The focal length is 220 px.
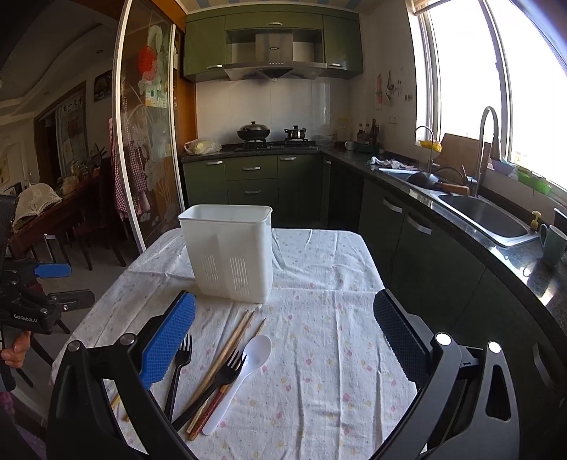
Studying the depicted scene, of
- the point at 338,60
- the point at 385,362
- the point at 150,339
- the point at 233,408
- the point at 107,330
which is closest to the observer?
the point at 150,339

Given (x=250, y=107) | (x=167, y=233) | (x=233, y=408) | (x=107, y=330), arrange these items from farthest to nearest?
(x=250, y=107), (x=167, y=233), (x=107, y=330), (x=233, y=408)

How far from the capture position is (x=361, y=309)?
0.349m

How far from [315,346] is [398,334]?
0.796 feet

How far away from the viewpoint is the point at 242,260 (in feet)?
1.073

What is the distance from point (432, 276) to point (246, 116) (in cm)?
230.7

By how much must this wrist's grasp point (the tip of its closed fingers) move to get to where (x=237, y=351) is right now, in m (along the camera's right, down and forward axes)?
(-0.061, 0.124, 0.133)

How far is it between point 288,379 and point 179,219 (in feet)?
0.930

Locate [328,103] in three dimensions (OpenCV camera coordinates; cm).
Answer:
(53.2, -148.7, 214.5)

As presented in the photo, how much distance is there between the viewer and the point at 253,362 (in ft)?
0.861

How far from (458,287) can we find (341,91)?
244.1 cm

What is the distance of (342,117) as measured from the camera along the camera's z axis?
86.54 inches

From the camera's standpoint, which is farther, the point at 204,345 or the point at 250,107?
the point at 250,107

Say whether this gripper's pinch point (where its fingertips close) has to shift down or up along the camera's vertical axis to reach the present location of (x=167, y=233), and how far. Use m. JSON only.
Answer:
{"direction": "up", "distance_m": 0.038}

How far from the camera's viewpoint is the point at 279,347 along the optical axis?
290 mm

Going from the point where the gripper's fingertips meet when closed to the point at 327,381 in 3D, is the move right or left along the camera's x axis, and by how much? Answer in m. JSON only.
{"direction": "right", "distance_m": 0.059}

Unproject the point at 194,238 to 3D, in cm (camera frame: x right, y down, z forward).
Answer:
(-13.9, 0.7, 32.6)

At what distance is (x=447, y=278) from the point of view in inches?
19.07

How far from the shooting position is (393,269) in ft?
2.709

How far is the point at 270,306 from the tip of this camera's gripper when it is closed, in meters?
0.250

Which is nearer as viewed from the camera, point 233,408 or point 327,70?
point 233,408

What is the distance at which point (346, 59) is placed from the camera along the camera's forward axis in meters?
1.578

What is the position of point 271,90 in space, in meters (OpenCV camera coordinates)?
(-0.112, -1.581, 2.036)

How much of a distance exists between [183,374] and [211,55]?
235.3 centimetres

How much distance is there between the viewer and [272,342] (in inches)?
11.77

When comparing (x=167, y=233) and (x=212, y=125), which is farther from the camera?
(x=212, y=125)

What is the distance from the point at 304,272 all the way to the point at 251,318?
6.27 inches
